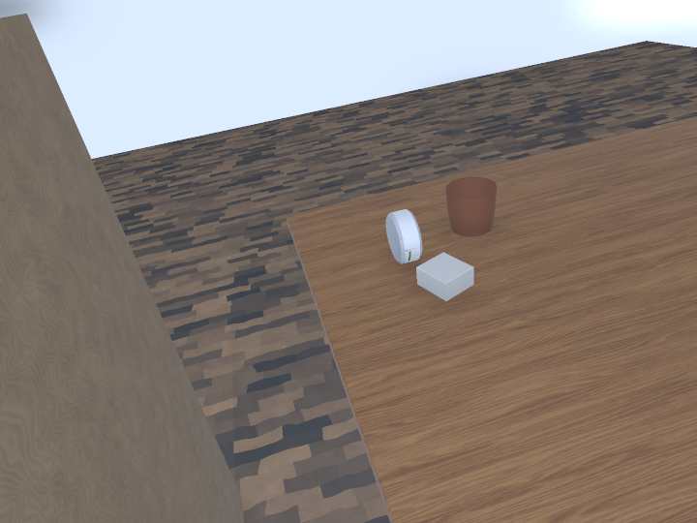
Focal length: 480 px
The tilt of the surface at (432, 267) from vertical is 90°.
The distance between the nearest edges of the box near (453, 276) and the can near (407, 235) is 26 mm.
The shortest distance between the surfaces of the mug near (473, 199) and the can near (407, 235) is 83 mm.
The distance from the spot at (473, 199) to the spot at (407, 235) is 140 mm.
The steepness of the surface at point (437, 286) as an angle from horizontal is 90°.
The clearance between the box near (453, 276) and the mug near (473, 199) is 102 mm.
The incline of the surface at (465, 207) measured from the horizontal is 88°.
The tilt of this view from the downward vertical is 58°.
